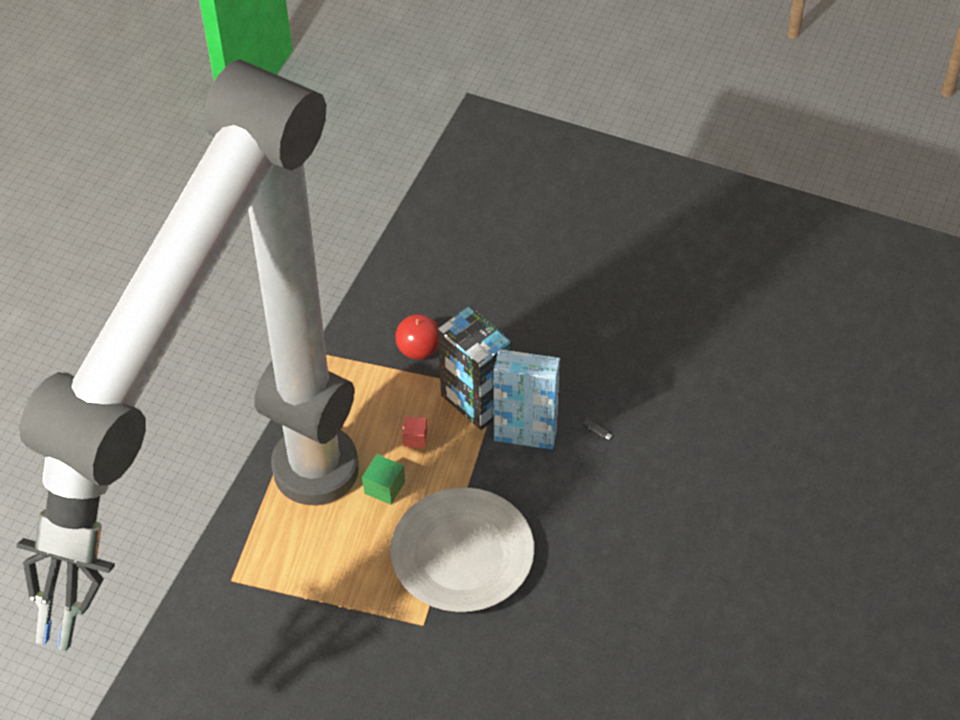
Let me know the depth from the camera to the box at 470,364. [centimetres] 254 cm
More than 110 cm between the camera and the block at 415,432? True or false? True
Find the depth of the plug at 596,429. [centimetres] 264 cm
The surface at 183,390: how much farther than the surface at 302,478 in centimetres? 98 cm
